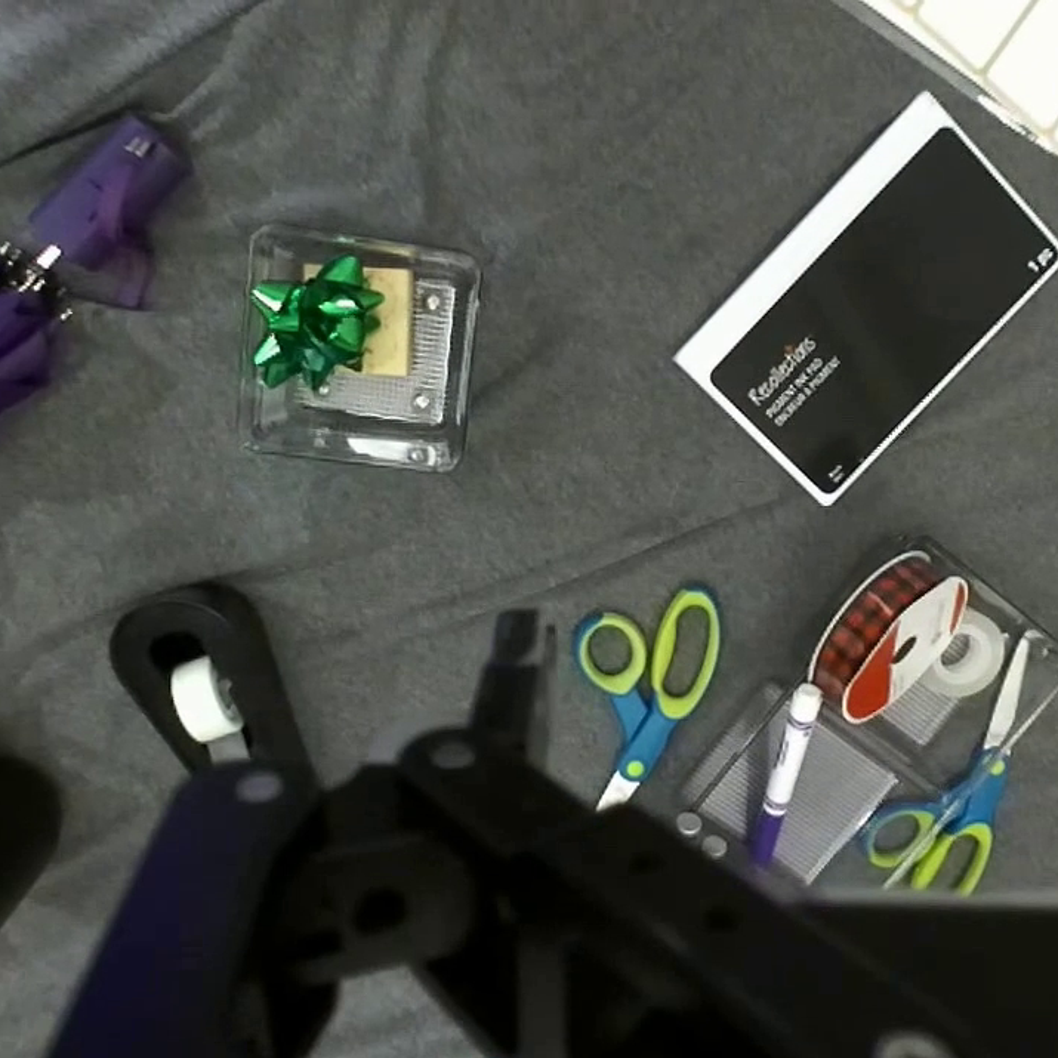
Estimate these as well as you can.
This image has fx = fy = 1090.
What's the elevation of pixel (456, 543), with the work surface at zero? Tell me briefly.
It's 0 mm up.
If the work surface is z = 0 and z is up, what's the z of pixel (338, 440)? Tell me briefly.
It's 24 mm up.
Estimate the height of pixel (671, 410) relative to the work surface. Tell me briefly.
It's 0 mm up.
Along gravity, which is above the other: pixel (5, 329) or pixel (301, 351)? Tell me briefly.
Pixel (301, 351) is higher.
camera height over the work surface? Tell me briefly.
It's 608 mm up.
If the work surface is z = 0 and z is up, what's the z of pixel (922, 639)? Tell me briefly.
Its height is 64 mm.
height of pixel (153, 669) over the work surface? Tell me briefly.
Its height is 56 mm.
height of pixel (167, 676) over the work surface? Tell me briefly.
Its height is 53 mm.
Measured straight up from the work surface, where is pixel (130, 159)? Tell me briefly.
It's 31 mm up.
